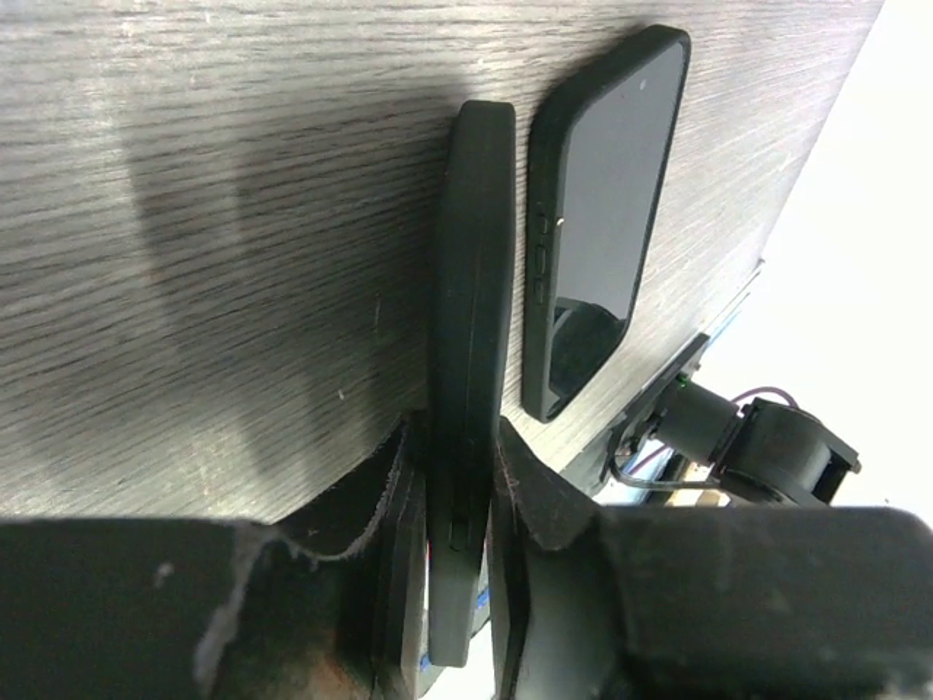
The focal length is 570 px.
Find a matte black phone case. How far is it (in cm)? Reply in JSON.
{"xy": [474, 247], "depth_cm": 9.1}
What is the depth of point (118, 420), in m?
0.098
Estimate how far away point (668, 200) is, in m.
0.285
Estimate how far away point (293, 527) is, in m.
0.074
